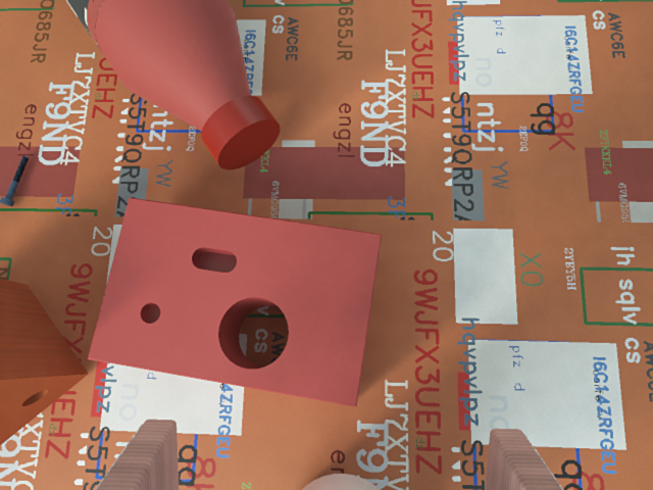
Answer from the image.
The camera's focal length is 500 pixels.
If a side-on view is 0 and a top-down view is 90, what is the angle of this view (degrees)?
77
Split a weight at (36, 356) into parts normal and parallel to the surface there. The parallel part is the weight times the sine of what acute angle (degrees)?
90
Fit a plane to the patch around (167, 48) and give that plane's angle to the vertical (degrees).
63
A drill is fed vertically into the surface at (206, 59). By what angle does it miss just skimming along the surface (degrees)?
63
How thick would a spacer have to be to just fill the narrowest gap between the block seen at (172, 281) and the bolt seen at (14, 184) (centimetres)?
7.0
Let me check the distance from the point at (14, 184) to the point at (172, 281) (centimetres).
10.7
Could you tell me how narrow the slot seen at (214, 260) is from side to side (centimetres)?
0.9
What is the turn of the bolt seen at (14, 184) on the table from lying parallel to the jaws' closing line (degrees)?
76
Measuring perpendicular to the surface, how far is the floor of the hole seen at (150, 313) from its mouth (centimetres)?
0.6
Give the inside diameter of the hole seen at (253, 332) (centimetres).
2.6
